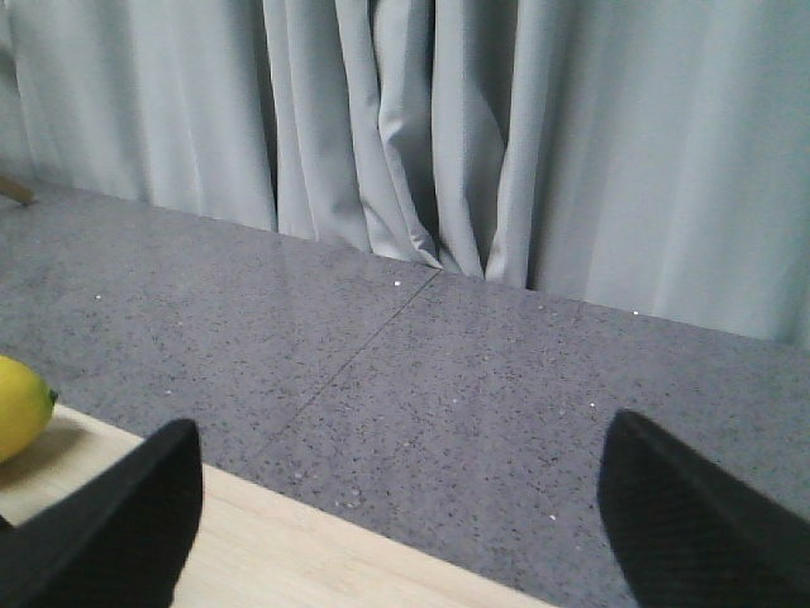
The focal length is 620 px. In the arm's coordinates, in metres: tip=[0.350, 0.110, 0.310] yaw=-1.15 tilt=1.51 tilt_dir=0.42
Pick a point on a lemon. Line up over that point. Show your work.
Lemon: at (27, 398)
Where the gripper would land: below the picture
Error right in the picture: about -0.203 m
Error up in the picture: about 0.188 m
Picture right, in the arm's axes = (cos(yaw), sin(yaw)) = (cos(-1.15), sin(-1.15)) = (0.408, -0.913)
Picture up, in the arm's axes = (-sin(yaw), cos(yaw)) = (0.913, 0.408)
Move = error right * picture right + error up * picture up = -0.203 * (0.408, -0.913) + 0.188 * (0.913, 0.408) = (0.089, 0.262) m
New position = tip + move = (0.350, 0.110) + (0.089, 0.262) = (0.439, 0.372) m
Distance to move = sqrt(0.089^2 + 0.262^2) = 0.277 m
Lined up already (within 0.02 m)? 0.277 >= 0.02, so no
